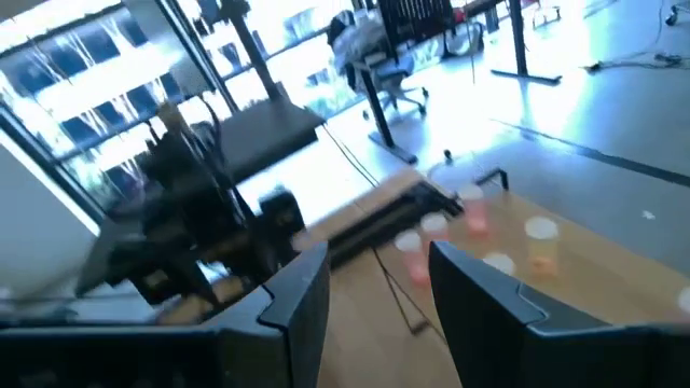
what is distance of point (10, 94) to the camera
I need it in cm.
276 cm or so.
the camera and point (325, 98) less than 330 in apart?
yes
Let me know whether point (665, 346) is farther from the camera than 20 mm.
yes
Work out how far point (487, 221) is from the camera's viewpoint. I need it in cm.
Looks like 43 cm.
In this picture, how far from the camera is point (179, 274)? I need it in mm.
The camera is 371 mm from point (179, 274).
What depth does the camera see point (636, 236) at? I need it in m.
1.43 m, roughly.
